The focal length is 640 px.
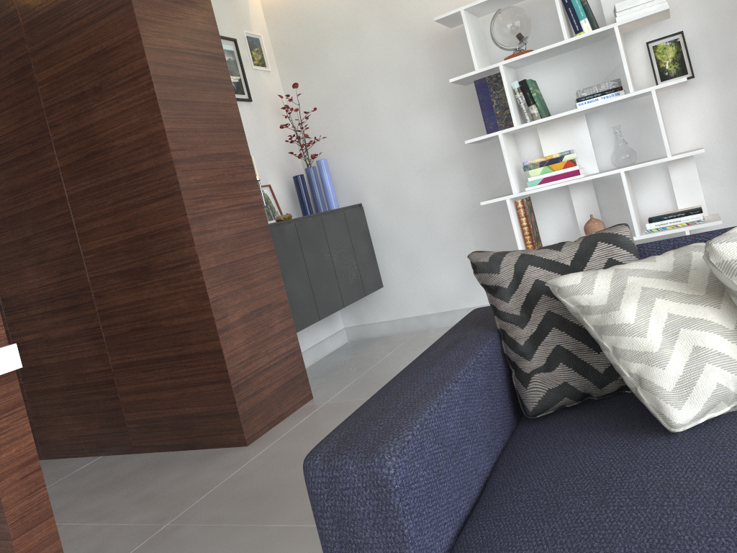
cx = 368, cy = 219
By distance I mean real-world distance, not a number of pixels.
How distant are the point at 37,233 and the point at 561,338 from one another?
2.73 meters

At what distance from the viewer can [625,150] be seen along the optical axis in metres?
3.30

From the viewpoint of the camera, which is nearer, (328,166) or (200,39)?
(200,39)

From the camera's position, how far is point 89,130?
2.92m

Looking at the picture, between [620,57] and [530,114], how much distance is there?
58cm

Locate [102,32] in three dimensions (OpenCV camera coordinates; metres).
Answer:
(-1.18, -0.83, 2.81)

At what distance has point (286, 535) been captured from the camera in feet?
6.08

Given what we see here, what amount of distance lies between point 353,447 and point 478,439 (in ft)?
1.16

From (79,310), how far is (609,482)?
2739 mm

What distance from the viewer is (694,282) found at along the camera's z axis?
1.33 metres

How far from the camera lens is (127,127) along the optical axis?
9.24 feet

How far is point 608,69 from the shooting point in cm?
351

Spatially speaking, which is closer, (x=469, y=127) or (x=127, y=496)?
(x=127, y=496)

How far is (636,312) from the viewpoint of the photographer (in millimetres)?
1276

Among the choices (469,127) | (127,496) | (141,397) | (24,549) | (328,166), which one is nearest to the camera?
(24,549)

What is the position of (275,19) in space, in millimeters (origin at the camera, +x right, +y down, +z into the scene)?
(-645, -1383, 4399)

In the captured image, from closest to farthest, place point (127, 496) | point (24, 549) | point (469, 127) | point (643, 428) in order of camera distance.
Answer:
point (643, 428)
point (24, 549)
point (127, 496)
point (469, 127)

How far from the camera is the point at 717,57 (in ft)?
10.7

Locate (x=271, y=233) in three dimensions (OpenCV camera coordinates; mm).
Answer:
(-501, 72, 3293)

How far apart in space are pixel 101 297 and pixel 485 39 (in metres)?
2.55

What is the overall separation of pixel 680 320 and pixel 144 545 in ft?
5.76

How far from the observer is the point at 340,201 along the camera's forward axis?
172 inches

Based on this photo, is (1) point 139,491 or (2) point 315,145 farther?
(2) point 315,145
